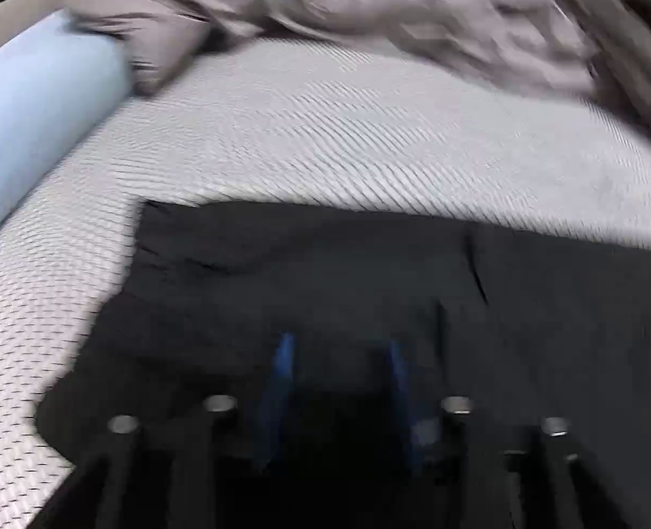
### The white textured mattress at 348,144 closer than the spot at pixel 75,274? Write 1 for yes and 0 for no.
0

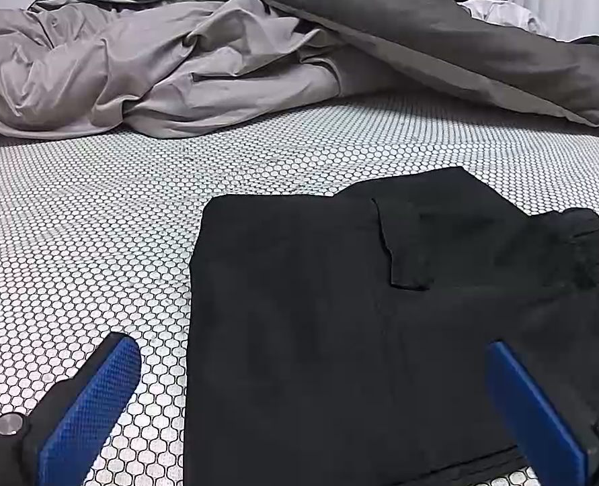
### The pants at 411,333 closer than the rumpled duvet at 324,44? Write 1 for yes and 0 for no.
1

